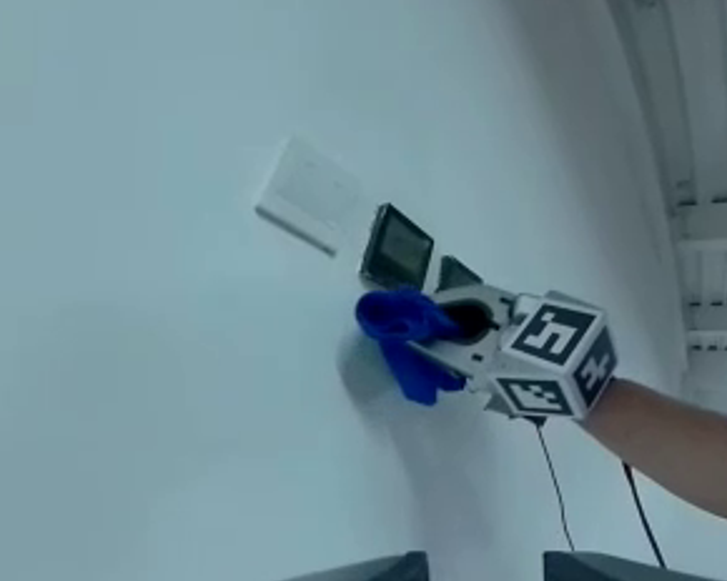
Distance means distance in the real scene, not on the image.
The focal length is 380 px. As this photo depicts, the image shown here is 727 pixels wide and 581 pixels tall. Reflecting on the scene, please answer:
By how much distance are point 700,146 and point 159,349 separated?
102.33 inches

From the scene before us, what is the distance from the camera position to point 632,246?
131.5cm

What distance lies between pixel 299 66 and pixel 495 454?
562mm

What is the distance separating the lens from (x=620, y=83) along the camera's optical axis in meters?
1.254

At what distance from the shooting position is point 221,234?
0.314m

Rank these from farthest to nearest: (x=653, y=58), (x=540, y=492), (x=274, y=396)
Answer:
(x=653, y=58) > (x=540, y=492) > (x=274, y=396)

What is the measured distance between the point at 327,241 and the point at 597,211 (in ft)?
3.219

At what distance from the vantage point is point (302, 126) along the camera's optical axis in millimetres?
375

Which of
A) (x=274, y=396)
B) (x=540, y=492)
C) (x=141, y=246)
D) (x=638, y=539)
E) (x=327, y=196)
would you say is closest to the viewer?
(x=141, y=246)

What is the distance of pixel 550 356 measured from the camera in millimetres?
236

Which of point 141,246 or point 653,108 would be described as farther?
point 653,108

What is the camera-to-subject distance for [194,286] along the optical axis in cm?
29.4

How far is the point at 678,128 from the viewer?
1.609 m

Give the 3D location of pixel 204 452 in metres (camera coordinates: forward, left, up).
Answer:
(0.276, 0.127, -0.116)

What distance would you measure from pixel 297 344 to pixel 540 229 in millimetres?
582

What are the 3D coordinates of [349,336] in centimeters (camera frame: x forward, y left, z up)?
(38.6, 1.5, -4.6)

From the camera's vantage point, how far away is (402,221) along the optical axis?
1.452ft

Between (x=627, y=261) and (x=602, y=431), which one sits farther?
(x=627, y=261)

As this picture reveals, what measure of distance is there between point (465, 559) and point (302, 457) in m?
0.318

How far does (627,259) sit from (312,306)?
136.5cm

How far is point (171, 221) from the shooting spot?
288 millimetres

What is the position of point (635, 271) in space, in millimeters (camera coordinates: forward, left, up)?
(1312, -1104, 123)
